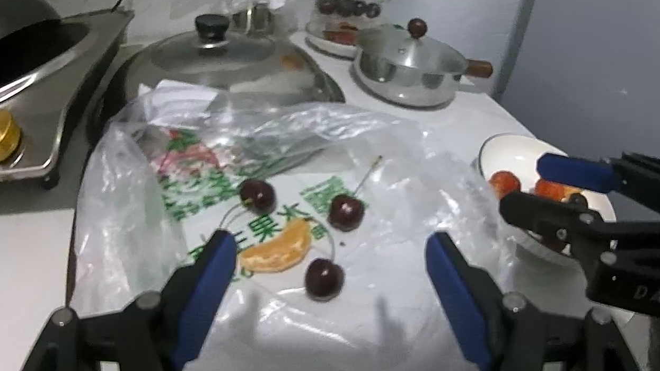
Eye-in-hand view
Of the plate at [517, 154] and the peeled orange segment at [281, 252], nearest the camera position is the peeled orange segment.
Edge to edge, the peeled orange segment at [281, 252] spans 23 mm.
